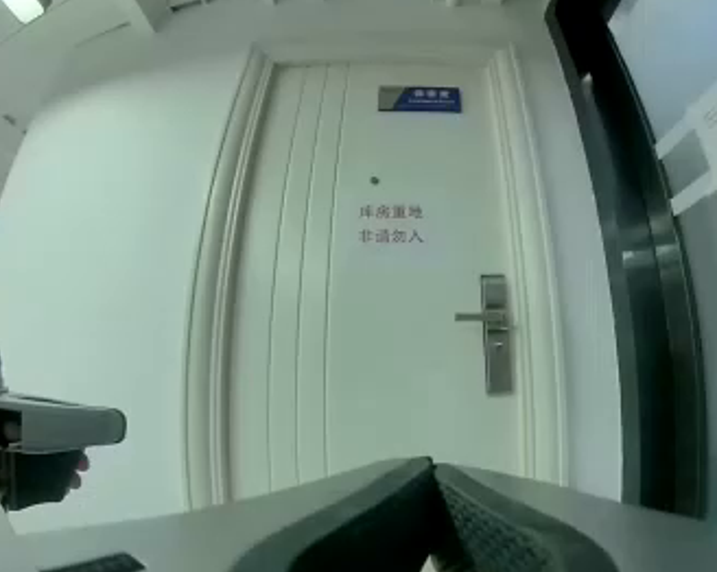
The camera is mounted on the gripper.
range to point column 486, row 433 (cm) = 77.7
point column 551, row 439 depth (cm) = 69.6
depth to point column 672, row 487 (cm) = 53.9
